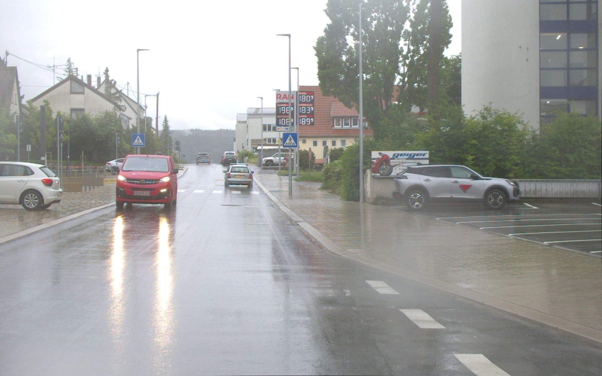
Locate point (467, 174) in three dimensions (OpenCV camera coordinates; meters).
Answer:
(5.56, -0.32, 35.43)

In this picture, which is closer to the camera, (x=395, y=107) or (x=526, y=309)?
(x=526, y=309)

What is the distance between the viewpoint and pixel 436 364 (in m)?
8.37

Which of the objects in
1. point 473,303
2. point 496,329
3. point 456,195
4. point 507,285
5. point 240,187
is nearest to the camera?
point 496,329

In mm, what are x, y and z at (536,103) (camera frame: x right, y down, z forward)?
(11134, -3766, 50422)

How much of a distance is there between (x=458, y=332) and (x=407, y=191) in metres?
25.7

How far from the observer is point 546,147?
134ft

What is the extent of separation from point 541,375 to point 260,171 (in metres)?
57.8

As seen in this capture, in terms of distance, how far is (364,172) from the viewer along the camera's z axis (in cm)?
4431

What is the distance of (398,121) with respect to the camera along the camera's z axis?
155ft

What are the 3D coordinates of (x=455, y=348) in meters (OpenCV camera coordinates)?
(1.34, 1.39, 9.16)

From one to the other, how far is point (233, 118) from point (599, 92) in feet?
57.0

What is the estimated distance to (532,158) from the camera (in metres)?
41.0

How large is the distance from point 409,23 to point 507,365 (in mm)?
48666

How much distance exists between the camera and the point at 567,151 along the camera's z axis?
40.7m

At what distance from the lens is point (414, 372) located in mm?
8248

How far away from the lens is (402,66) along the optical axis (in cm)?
5605

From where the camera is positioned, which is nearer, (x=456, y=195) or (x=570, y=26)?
(x=456, y=195)

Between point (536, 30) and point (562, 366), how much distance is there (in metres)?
43.8

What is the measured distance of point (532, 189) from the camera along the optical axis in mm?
40693

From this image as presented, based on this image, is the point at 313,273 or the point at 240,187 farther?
the point at 240,187

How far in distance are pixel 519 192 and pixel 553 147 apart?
6.33 meters

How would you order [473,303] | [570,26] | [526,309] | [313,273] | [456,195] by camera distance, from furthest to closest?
[313,273] > [570,26] > [456,195] > [473,303] > [526,309]
